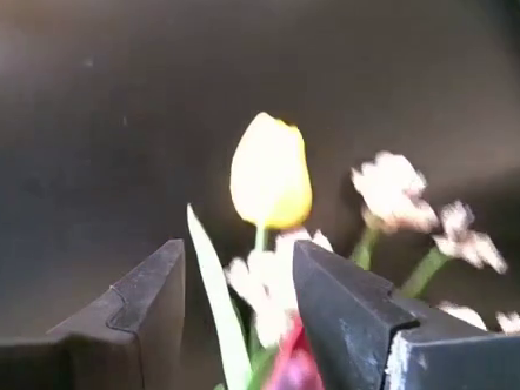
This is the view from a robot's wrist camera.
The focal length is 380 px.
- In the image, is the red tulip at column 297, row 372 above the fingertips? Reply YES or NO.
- NO.
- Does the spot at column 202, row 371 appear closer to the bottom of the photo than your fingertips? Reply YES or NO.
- YES.
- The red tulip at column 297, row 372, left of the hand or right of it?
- I'm going with right.
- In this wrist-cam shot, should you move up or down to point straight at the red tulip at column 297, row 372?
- Down.
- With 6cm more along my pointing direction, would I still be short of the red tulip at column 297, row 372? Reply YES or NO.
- NO
